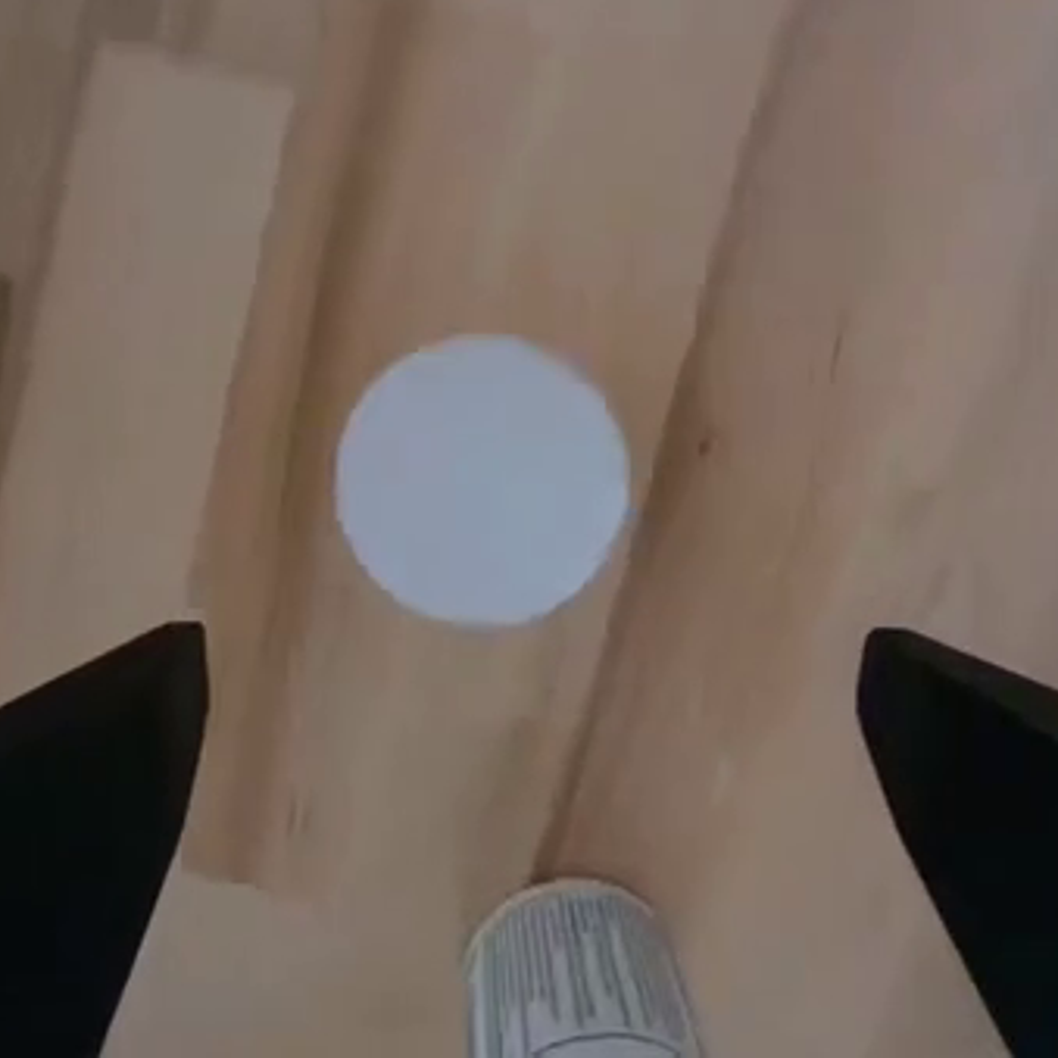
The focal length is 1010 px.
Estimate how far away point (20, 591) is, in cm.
22.5
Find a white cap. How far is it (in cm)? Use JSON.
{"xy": [482, 479], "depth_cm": 15.4}
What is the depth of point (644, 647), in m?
0.230
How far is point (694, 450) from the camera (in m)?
0.221
